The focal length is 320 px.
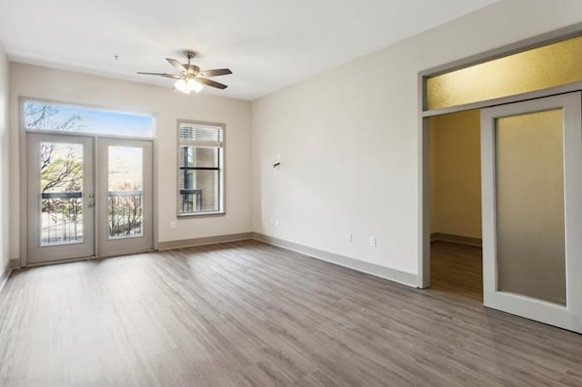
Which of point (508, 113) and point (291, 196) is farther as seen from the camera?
point (291, 196)

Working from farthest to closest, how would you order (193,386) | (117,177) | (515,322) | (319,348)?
(117,177) → (515,322) → (319,348) → (193,386)

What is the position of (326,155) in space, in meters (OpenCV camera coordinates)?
(0.59, -0.64, 5.31)

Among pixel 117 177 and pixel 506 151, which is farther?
pixel 117 177

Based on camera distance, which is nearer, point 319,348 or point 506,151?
point 319,348

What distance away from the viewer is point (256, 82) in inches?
234

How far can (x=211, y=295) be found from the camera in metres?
3.70

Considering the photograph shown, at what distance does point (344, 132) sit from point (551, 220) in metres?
2.84

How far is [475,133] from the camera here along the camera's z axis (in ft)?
21.6

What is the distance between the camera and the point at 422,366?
7.42 feet

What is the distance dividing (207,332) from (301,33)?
139 inches

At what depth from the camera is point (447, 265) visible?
5.08 m

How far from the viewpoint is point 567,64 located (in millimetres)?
2832

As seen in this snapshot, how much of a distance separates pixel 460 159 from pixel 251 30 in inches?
206

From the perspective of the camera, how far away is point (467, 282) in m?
4.18

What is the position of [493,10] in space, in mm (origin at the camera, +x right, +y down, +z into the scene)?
(2074, -1875, 3262)

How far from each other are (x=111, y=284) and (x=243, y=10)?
145 inches

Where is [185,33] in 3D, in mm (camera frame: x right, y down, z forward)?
(-1307, -1983, 3947)

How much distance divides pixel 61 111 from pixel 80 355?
14.7 ft

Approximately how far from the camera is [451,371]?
86.5 inches

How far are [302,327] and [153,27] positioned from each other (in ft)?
12.3

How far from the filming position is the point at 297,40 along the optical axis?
417cm

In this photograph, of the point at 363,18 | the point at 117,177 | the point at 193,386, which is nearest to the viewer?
the point at 193,386
